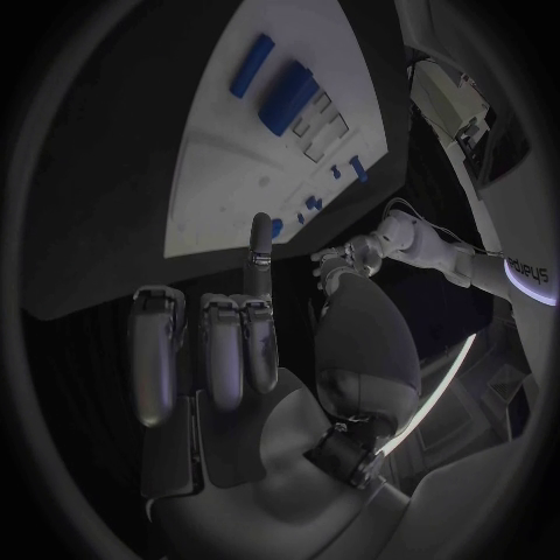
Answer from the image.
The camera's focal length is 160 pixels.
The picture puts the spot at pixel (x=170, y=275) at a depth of 32.7 centimetres.
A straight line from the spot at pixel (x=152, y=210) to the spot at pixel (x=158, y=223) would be 2.7 centimetres long.
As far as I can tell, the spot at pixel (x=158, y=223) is 19.0 centimetres from the camera.
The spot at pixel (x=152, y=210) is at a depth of 16.6 centimetres.
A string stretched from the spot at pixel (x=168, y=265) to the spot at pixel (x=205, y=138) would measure 24.7 centimetres.
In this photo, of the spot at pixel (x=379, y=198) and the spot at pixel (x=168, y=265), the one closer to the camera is the spot at pixel (x=168, y=265).
